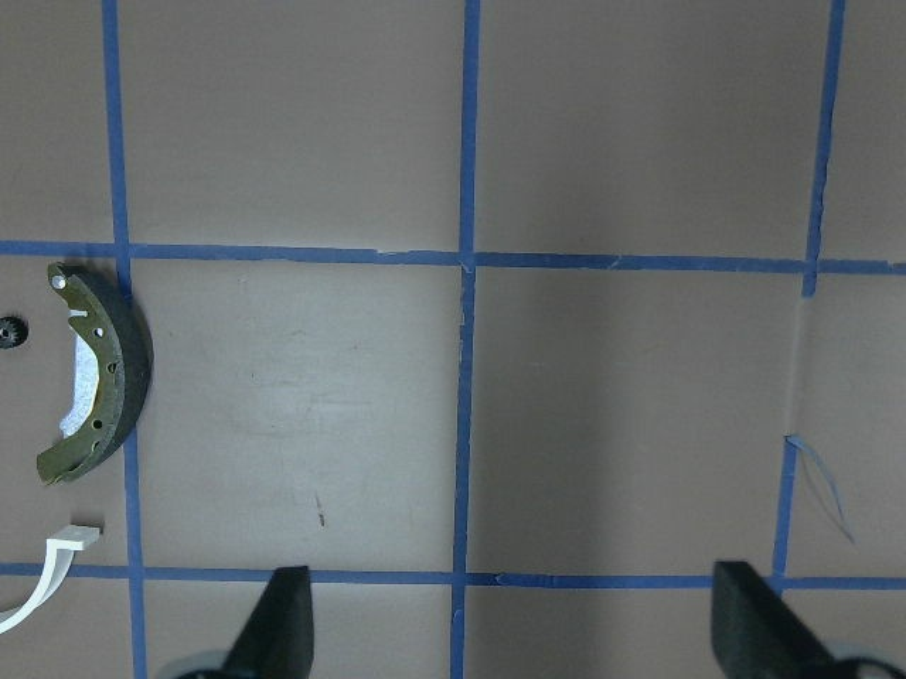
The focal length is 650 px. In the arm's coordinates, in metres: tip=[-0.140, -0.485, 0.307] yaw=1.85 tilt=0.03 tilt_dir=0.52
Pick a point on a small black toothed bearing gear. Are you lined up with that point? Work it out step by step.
Small black toothed bearing gear: pixel (14, 331)
Spot straight below the gripper: (470, 362)
Error right in the picture ≈ -0.317 m
Error up in the picture ≈ 0.027 m
Picture right, in the arm's axes = (cos(yaw), sin(yaw)) = (cos(1.85), sin(1.85)) = (-0.276, 0.961)
Picture up, in the arm's axes = (-sin(yaw), cos(yaw)) = (-0.961, -0.276)
Move = error right × picture right + error up × picture up = -0.317 × (-0.276, 0.961) + 0.027 × (-0.961, -0.276) = (0.062, -0.312) m
Goal = tip + move = (-0.140, -0.485) + (0.062, -0.312) = (-0.078, -0.797) m
Length of the move = √(0.062² + (-0.312)²) = 0.318 m
Lined up (within 0.02 m)? 0.318 ≥ 0.02, so no
